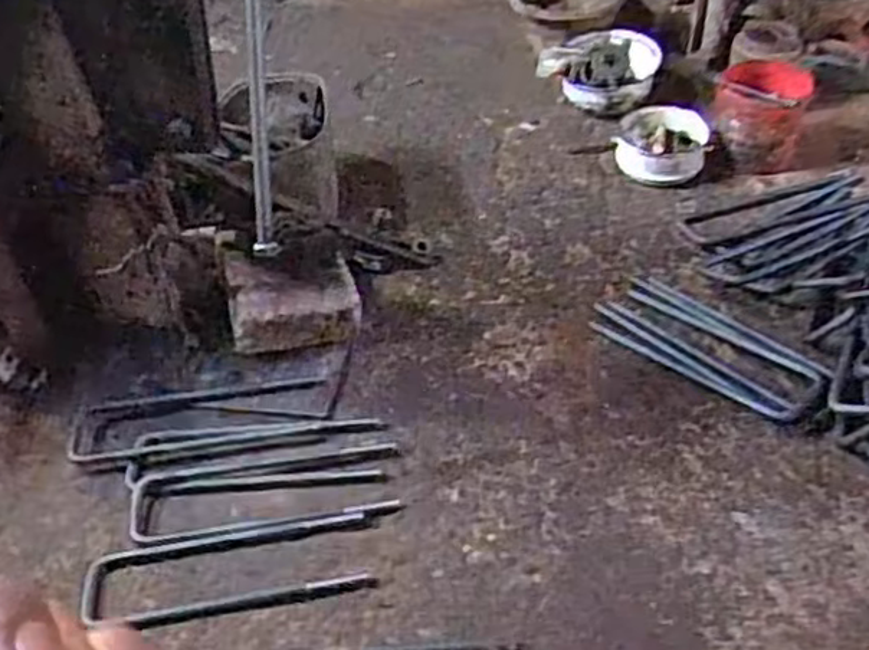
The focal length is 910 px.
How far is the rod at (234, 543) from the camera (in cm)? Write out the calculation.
Edges: (89, 564), (401, 507)
True size ≈ 40.4 cm
Size in the image = √((401 − 89)² + (564 − 507)²) = 317 px
Distance from the camera = focal length × true size ÷ size in the image = 910 × 40.4 ÷ 317 = 116.0 cm
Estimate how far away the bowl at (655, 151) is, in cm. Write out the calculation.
Edges: (611, 141), (709, 141)
True size ≈ 19.3 cm
Size in the image = 709 − 611 = 98 px
Distance from the camera = focal length × true size ÷ size in the image = 910 × 19.3 ÷ 98 = 179.2 cm
